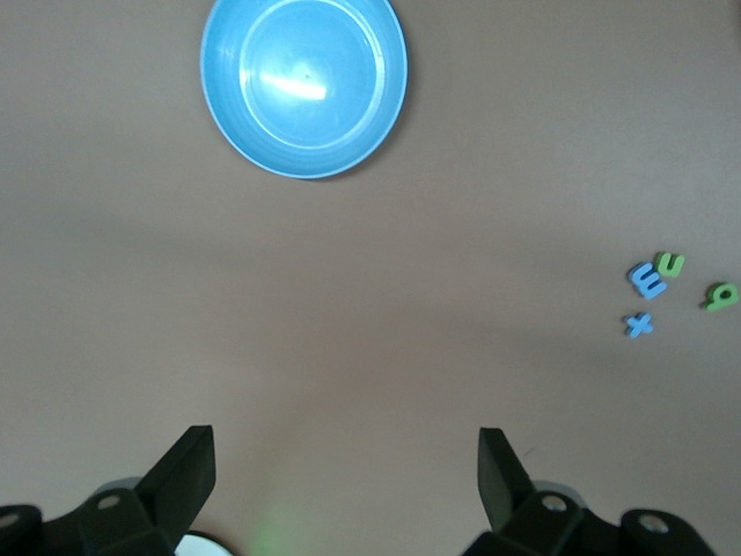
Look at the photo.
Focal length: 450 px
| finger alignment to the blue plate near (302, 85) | Left: 2 inches, then up: 9 inches |
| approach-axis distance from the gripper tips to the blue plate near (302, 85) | 12 inches |
